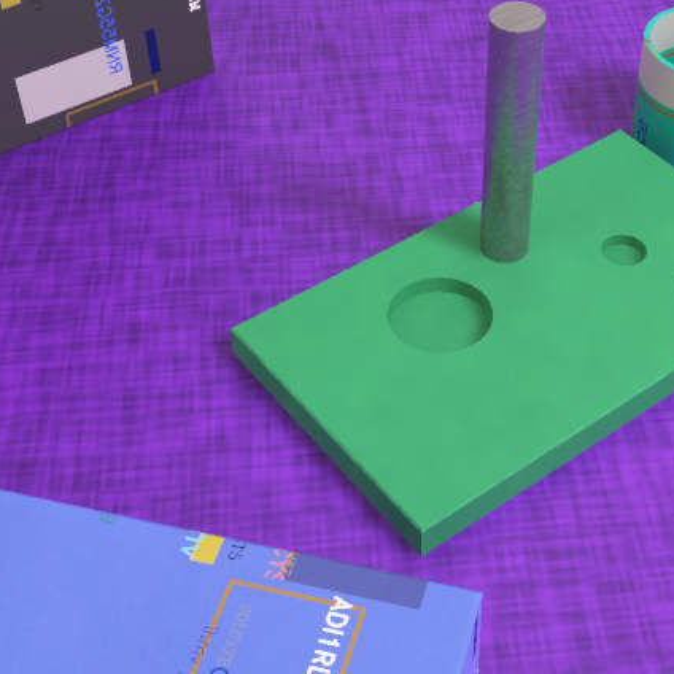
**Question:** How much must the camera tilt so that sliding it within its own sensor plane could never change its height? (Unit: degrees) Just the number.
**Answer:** 44

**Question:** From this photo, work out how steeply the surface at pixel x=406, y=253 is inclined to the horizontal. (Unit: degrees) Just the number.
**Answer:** 0

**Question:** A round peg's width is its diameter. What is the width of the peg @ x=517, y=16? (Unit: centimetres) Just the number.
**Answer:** 1.2

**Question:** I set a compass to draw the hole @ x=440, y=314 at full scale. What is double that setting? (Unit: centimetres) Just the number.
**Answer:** 2.4

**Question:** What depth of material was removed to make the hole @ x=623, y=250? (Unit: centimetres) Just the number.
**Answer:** 0.3

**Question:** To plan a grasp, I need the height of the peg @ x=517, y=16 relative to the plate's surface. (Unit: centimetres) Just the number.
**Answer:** 6.3

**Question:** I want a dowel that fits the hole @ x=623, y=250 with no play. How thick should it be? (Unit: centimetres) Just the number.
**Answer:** 1.1

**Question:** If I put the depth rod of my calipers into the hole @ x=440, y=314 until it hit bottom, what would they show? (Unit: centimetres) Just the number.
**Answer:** 0.5

